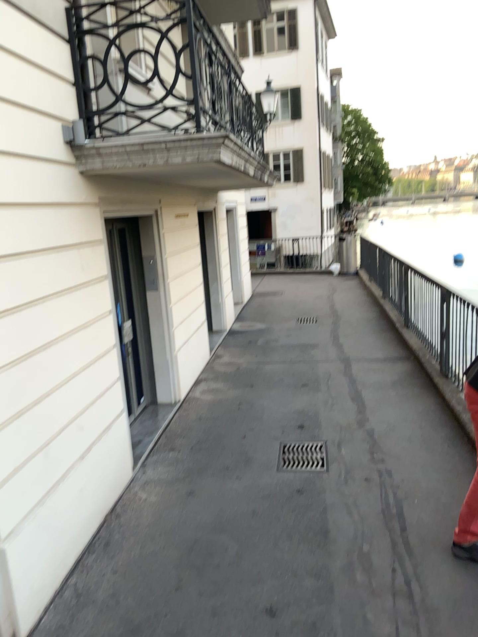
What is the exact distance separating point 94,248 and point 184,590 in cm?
238

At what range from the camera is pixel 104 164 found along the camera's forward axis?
11.9 ft

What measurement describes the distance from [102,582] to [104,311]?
73.7 inches

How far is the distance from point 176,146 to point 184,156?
0.27ft

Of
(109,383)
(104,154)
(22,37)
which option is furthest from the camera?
(109,383)

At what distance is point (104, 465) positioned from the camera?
12.8 ft

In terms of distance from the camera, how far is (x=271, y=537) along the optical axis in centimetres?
345

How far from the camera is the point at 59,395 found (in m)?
3.28

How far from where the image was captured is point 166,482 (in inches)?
167

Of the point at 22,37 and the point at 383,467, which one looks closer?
the point at 22,37

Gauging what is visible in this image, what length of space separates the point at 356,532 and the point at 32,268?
8.47ft

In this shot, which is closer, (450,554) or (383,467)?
(450,554)

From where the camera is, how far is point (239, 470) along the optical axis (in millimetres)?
4371

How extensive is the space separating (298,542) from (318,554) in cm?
17

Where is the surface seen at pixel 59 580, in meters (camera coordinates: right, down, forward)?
(-1.06, 1.55, 3.12)

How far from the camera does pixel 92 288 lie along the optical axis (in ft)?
12.7

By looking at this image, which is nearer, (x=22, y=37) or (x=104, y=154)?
(x=22, y=37)

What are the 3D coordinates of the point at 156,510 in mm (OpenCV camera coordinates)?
(-604, 1406, 3855)

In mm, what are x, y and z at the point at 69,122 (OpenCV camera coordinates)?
(-1145, -1310, 3570)

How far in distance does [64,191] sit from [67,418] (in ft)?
4.79

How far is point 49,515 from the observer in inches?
121

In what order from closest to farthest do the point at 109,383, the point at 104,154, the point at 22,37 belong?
1. the point at 22,37
2. the point at 104,154
3. the point at 109,383

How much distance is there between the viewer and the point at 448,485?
155 inches
